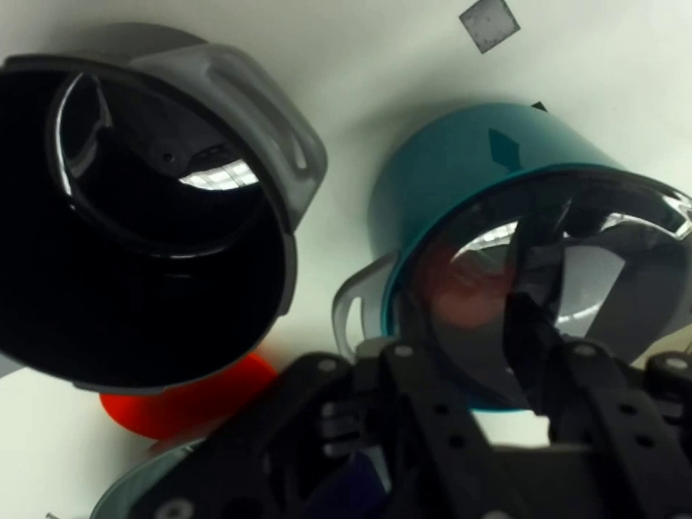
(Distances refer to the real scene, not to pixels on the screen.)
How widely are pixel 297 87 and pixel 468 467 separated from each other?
7.06 inches

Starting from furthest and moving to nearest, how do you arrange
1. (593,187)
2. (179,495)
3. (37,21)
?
(37,21), (593,187), (179,495)

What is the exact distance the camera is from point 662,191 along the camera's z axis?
0.538 ft

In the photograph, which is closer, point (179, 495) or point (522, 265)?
point (179, 495)

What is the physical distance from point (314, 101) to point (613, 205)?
125 millimetres

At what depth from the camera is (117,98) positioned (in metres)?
0.213

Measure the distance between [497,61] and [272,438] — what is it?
0.187m

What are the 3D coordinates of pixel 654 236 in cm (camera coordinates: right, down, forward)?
(10.2, -0.8, 17.2)

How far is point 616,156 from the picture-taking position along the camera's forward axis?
0.824ft

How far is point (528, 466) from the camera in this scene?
9.0cm

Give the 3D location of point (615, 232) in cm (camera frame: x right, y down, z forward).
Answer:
(8.8, -0.9, 17.0)

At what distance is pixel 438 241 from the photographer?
0.569 feet

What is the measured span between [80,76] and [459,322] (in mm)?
170

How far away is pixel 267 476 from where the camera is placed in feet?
0.299

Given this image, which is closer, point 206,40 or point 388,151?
point 206,40

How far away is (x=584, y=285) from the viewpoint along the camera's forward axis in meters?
0.177

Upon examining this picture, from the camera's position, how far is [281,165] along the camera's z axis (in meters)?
0.154

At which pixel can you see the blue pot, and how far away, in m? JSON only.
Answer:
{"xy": [444, 170], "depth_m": 0.190}
